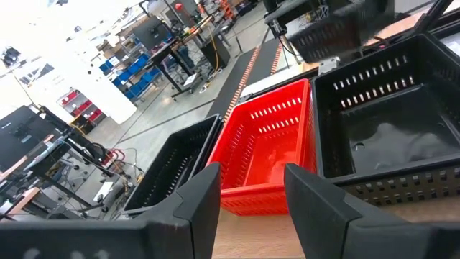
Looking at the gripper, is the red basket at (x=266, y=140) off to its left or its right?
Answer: right
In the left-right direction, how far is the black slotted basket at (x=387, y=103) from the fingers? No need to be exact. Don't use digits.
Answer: sixteen centimetres to the right
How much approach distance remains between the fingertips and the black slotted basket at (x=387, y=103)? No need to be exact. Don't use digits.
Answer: fifteen centimetres
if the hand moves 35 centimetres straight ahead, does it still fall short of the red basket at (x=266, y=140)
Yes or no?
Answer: no
